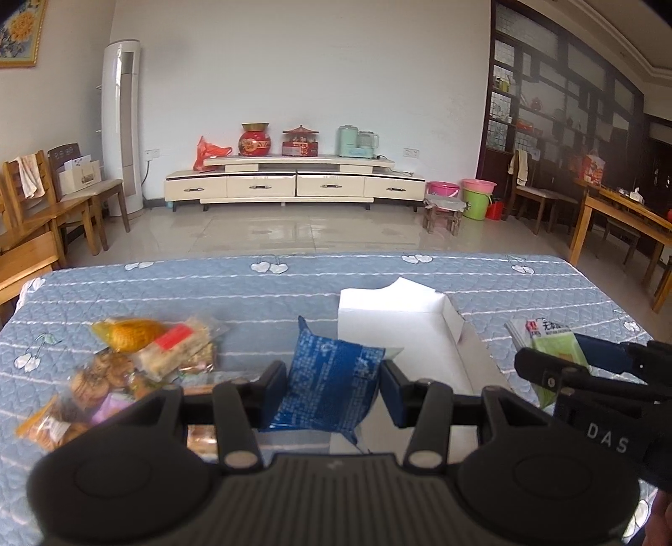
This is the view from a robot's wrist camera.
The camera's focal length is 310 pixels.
more distant of the open white box at <403, 332> / the TV cabinet at <294, 185>:
TV cabinet
distance from camera to the surface at <249, 170> (meters):
2.362
camera range to the blue snack packet at <332, 378> (meters):
0.133
the blue quilted table at <252, 290> depth (from camera) (meters):
0.465
range to the yellow packet at <126, 334> (meters):
0.284
the red-labelled bar at <177, 347> camera distance (meters):
0.294
the surface at <219, 280> camera distance (meters):
0.484
